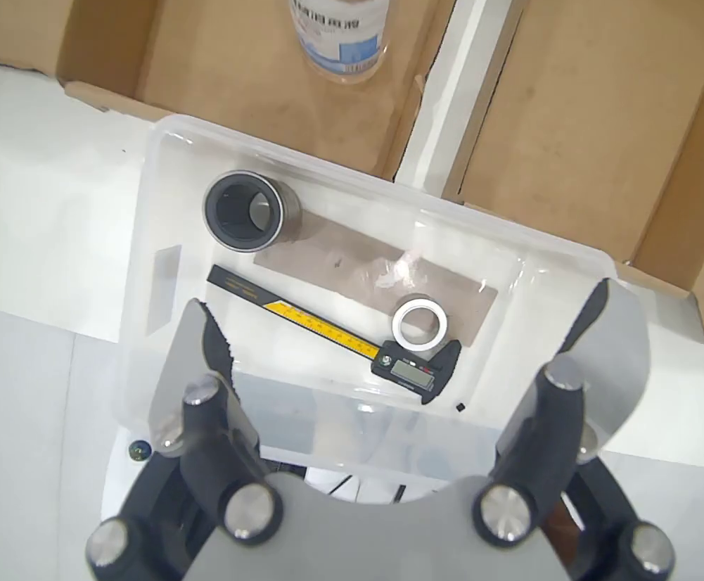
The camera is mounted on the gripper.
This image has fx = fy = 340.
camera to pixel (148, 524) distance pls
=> 7.5 centimetres.
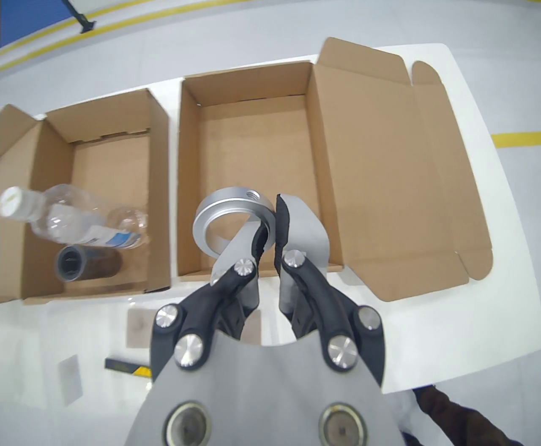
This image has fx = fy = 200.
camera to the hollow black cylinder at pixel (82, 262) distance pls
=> 26.3 centimetres.
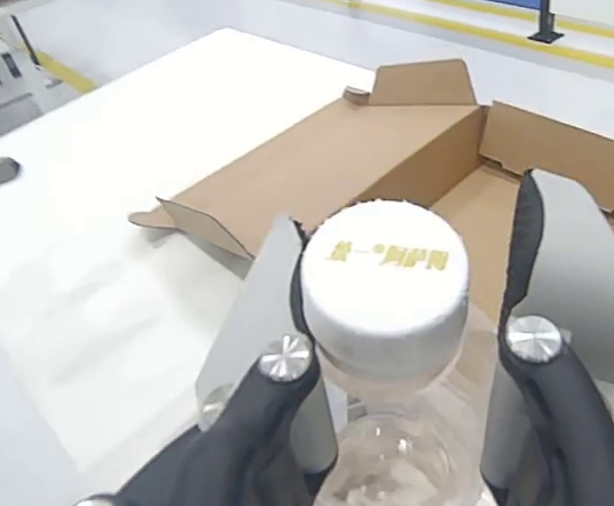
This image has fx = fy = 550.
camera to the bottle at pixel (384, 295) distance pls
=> 9.6 centimetres.
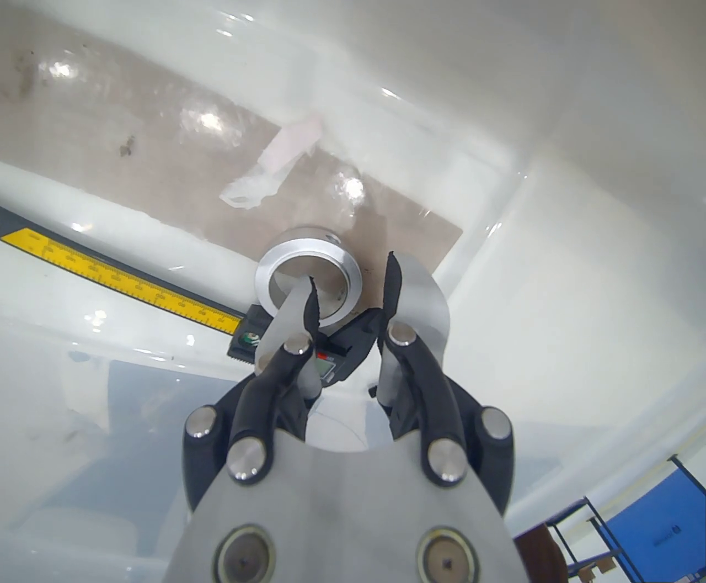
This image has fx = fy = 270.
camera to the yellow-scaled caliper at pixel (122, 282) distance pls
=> 11.8 centimetres.
